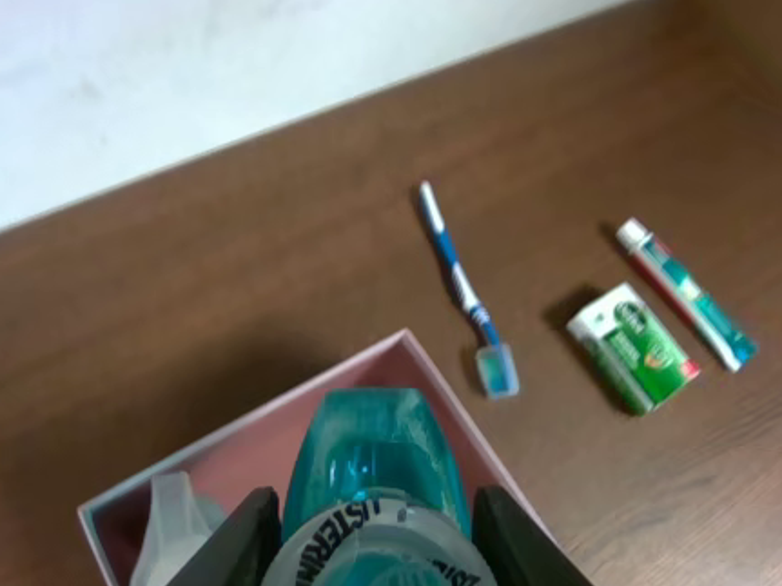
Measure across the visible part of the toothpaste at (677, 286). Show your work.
True span ≈ 14.4 cm
Edges: (621, 226), (745, 359)
Span in the image = sqrt((745 - 621)^2 + (359 - 226)^2) = 182 px
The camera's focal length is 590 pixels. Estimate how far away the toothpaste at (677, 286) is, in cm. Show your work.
Distance = focal length * true span / span in the image = 590 * 14.4 / 182 = 46.7 cm
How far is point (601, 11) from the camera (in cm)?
64.3
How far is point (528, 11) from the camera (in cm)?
57.4
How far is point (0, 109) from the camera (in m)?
0.352
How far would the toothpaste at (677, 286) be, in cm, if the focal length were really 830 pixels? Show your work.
Distance = focal length * true span / span in the image = 830 * 14.4 / 182 = 65.7 cm
